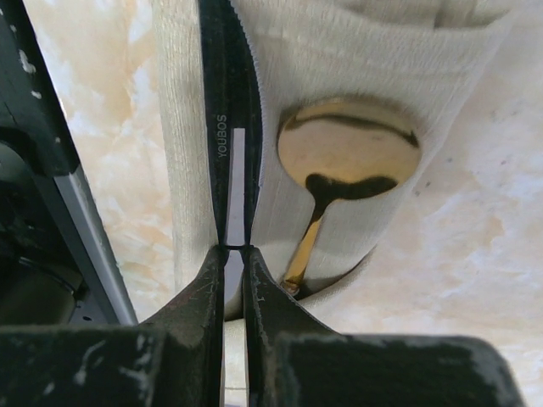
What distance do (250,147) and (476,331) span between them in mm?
196

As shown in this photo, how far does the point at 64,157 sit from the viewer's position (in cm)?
14.8

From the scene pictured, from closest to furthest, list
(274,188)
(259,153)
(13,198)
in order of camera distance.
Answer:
(259,153) < (274,188) < (13,198)

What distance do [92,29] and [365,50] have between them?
8.4 centimetres

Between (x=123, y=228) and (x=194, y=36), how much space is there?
126mm

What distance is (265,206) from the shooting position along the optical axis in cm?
13.4

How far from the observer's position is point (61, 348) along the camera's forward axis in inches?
1.22

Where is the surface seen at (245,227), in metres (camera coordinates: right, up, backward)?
(-0.009, -0.008, -0.120)

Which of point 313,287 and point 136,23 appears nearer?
point 136,23

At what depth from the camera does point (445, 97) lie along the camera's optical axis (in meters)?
0.091

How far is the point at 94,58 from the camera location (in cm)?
11.7

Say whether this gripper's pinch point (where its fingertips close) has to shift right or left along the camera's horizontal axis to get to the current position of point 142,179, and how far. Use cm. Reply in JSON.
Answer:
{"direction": "left", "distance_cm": 4.2}

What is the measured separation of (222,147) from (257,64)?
0.080 ft

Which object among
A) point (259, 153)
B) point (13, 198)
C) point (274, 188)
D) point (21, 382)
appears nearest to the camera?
point (21, 382)

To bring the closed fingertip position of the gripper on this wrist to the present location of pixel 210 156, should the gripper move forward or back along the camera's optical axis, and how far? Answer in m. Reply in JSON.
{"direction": "back", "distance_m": 0.047}

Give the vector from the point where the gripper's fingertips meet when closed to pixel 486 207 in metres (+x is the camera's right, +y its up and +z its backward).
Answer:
(0.099, 0.020, -0.001)

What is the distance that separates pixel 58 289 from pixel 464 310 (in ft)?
0.723

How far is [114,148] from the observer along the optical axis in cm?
14.4

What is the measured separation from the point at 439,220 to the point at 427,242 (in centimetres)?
1.5

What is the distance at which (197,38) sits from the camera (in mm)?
82

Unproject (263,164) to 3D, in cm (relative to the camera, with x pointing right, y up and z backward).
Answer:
(-0.3, 1.2, -10.8)

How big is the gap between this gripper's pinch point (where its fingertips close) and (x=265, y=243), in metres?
0.013

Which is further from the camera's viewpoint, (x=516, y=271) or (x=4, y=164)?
(x=516, y=271)

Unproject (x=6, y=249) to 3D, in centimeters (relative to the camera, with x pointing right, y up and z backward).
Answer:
(-13.7, -2.4, -17.9)

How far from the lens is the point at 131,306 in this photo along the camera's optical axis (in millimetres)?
244

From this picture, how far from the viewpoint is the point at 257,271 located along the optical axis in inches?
4.49
